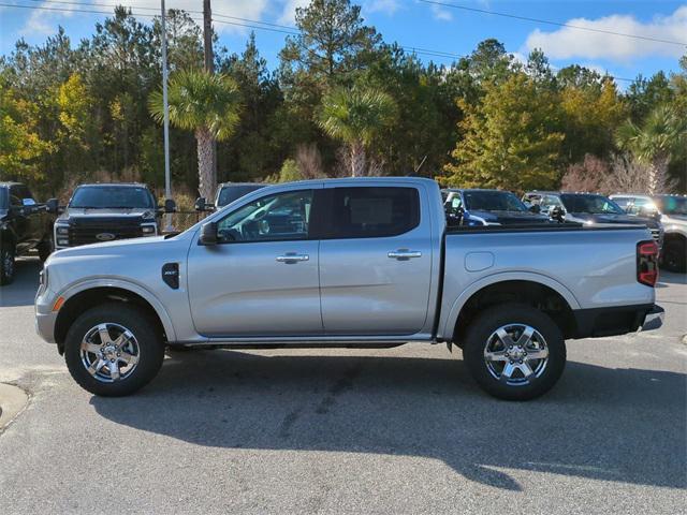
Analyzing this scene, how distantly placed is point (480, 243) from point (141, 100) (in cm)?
4176

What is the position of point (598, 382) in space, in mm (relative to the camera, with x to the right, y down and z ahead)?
(2463, 1208, 5980)

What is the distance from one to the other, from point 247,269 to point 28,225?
968 cm

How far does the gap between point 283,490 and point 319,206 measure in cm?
252

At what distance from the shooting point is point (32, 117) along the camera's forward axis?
32.9 meters

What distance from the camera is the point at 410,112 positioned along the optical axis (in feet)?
140

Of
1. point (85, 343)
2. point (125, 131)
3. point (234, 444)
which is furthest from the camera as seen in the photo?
point (125, 131)

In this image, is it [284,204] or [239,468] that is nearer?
[239,468]

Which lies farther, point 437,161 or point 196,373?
point 437,161

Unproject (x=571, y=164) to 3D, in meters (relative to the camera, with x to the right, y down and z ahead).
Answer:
(14.50, -5.90, 39.34)

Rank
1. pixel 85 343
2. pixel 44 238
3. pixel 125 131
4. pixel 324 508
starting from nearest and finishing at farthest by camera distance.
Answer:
pixel 324 508, pixel 85 343, pixel 44 238, pixel 125 131

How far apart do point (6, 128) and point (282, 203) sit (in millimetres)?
23140

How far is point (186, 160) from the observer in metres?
41.9

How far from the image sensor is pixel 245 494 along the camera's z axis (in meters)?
3.77

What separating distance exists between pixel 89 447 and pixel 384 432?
2142 millimetres

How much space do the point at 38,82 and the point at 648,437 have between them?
150 feet

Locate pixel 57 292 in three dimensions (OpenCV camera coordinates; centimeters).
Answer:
(-249, 30, 538)

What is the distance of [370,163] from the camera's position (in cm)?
3266

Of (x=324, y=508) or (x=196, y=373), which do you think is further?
(x=196, y=373)

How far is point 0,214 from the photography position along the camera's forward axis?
1171 cm

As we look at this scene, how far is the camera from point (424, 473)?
4.01 meters

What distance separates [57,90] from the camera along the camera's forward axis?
1430 inches

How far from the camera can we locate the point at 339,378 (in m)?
6.07
